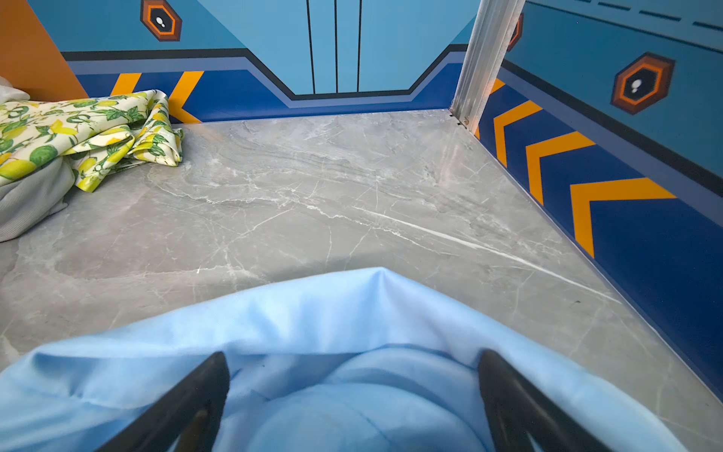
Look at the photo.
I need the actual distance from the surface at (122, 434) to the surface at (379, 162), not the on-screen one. 29.9 centimeters
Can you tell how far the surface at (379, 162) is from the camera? 32.1 centimeters
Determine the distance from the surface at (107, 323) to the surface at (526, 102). 50.4 centimeters
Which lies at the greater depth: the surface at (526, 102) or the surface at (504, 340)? the surface at (526, 102)
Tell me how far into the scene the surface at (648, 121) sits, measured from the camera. 22.9 centimeters
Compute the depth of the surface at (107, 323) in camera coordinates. 18.0 centimeters
